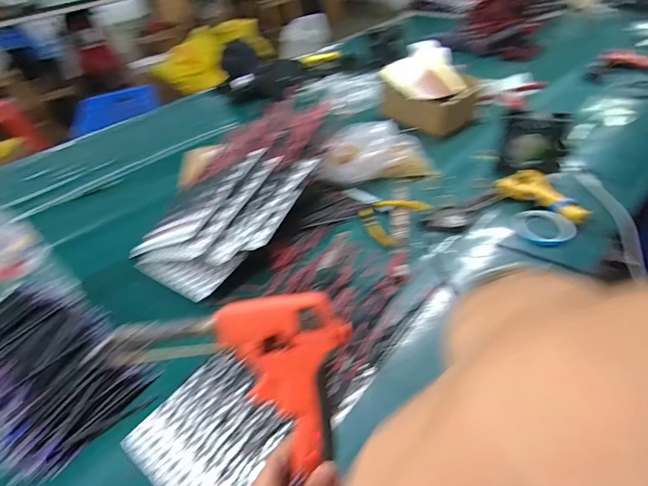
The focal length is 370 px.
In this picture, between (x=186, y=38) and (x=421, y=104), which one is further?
(x=186, y=38)

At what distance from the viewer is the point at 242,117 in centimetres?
114.8

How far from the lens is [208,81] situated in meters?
2.31

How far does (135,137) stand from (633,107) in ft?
4.51

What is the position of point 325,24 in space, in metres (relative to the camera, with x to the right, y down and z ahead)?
(0.013, -1.432, 2.424)

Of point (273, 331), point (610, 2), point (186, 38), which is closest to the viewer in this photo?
point (273, 331)

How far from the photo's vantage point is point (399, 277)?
1.849ft

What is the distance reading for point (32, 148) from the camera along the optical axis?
2.18 m

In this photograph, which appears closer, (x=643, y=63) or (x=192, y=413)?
(x=192, y=413)

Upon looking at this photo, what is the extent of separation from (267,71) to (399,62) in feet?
1.35

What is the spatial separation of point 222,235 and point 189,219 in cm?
8.2

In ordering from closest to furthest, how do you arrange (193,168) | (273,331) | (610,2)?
(273,331) → (193,168) → (610,2)

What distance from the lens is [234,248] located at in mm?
561

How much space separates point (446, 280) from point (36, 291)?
23.49 inches

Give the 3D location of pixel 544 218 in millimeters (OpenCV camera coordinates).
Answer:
(388, -43, 630)

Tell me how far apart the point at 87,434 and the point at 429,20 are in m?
1.53

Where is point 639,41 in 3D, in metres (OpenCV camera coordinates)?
(1.095, -0.697, 1.230)

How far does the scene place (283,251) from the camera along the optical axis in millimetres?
646

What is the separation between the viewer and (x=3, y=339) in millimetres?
496

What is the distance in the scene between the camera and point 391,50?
1159 millimetres

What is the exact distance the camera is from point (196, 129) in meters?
1.14

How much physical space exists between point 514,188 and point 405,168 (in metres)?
0.21

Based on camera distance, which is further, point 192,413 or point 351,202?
point 351,202
